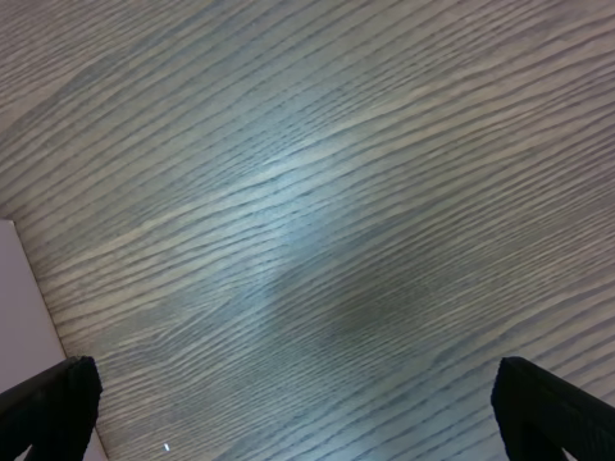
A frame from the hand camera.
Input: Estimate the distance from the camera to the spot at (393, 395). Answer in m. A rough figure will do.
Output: 0.28
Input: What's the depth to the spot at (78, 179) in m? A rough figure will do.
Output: 0.29
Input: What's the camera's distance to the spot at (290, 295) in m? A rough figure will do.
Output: 0.28
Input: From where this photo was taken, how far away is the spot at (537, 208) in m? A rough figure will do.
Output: 0.28
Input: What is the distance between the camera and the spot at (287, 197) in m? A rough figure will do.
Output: 0.28
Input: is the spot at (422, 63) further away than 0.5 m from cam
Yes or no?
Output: no
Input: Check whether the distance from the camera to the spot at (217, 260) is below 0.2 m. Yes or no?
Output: no
